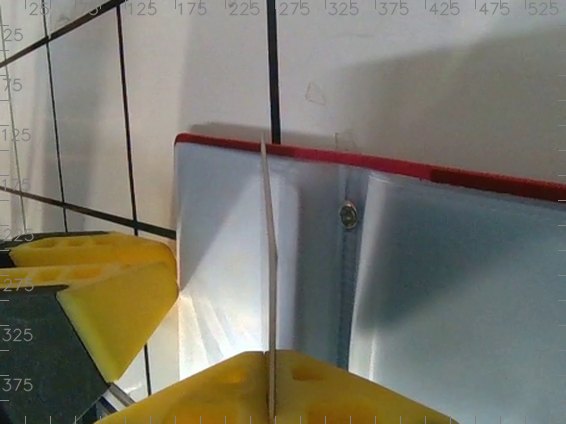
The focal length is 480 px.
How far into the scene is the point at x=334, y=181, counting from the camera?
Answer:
11.9 cm
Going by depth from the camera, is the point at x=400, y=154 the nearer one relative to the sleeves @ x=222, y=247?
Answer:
Yes
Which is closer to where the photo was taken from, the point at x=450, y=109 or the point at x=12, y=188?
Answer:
The point at x=450, y=109
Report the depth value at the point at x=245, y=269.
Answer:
13.9 cm
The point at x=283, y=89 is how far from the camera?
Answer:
13.7 cm
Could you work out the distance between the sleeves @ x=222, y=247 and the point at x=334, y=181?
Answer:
4.7 cm
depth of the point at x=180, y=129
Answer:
18.1 cm
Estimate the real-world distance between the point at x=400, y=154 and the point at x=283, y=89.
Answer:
4.2 cm
